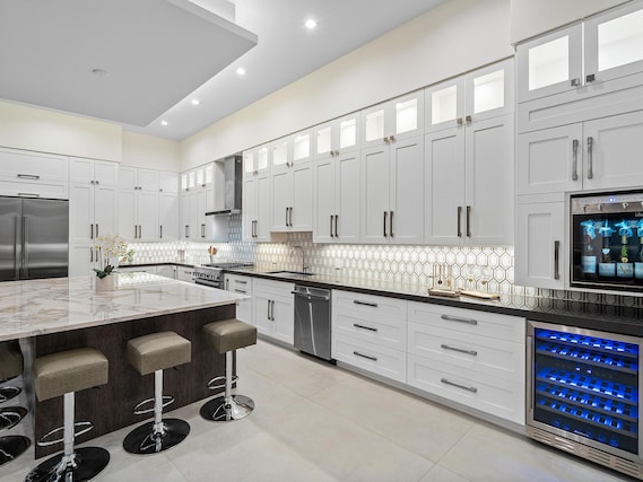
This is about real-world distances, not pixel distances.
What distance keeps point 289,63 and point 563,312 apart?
3.64 meters

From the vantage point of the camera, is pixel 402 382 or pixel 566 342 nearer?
pixel 566 342

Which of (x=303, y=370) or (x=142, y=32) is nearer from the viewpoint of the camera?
(x=142, y=32)

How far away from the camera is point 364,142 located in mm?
3671

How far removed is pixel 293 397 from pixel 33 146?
554 cm

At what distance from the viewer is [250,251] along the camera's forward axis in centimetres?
589

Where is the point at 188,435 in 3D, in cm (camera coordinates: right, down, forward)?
(-94, 137, 239)

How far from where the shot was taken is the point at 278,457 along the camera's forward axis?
217 centimetres

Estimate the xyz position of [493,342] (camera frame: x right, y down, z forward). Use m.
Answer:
(1.24, 0.73, 2.51)

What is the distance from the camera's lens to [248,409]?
2.75 metres

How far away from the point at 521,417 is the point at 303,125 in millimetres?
3674

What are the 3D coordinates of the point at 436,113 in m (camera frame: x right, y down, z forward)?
(1.05, -1.17, 3.17)

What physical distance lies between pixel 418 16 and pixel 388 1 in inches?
15.1

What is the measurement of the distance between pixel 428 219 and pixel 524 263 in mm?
903

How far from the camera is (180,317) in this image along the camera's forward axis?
2714mm

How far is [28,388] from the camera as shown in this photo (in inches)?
100

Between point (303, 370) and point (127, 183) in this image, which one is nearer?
point (303, 370)

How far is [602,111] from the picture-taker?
7.13 feet

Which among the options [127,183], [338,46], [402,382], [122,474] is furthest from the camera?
[127,183]

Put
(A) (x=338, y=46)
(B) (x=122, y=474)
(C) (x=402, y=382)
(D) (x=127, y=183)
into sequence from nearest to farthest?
(B) (x=122, y=474) → (C) (x=402, y=382) → (A) (x=338, y=46) → (D) (x=127, y=183)

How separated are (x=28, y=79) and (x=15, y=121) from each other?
2.62 metres

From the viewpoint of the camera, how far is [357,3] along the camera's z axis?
2.99 meters

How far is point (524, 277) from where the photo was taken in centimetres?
247
